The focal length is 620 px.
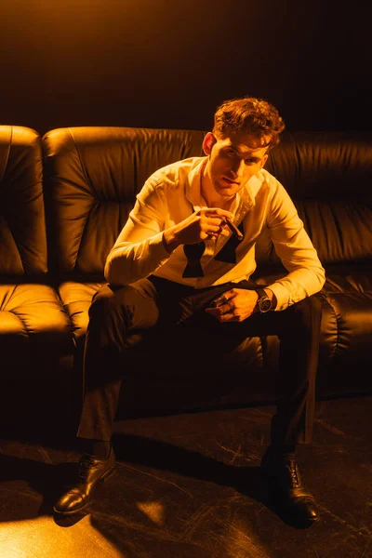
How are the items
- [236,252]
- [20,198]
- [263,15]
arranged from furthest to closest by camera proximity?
[263,15], [20,198], [236,252]

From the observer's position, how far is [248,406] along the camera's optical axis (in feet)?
8.32

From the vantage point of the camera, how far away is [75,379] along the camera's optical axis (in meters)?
2.21

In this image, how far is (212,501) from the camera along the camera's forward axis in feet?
6.48

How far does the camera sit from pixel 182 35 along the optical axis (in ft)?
10.4

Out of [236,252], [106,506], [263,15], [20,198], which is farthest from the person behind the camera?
[263,15]

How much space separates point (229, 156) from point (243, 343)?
2.26 ft

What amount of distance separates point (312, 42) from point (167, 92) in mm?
847

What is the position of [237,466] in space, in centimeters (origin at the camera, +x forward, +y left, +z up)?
(216, -18, -66)

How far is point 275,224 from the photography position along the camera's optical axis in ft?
7.44

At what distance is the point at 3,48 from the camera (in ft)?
9.78

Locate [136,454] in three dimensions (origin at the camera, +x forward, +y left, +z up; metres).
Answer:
(2.19, 0.18, -0.62)

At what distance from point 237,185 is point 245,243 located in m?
0.29

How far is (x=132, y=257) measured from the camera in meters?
1.99

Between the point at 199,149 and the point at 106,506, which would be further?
the point at 199,149

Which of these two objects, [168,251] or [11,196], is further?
[11,196]

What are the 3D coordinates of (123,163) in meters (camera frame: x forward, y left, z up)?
(2.82, 0.29, 0.53)

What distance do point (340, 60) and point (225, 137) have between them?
1766mm

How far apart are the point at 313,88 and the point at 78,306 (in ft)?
6.46

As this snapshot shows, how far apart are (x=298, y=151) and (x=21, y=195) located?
4.42ft

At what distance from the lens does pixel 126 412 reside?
2.39 meters

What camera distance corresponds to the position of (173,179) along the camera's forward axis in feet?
7.09

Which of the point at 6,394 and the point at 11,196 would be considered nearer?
the point at 6,394
